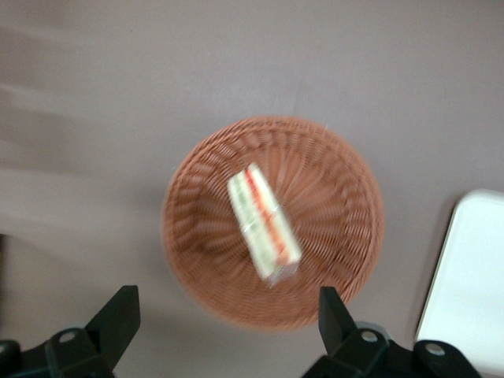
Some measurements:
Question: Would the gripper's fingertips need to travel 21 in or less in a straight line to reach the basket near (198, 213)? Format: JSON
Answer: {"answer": true}

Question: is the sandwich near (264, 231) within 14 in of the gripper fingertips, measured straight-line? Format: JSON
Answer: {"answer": true}

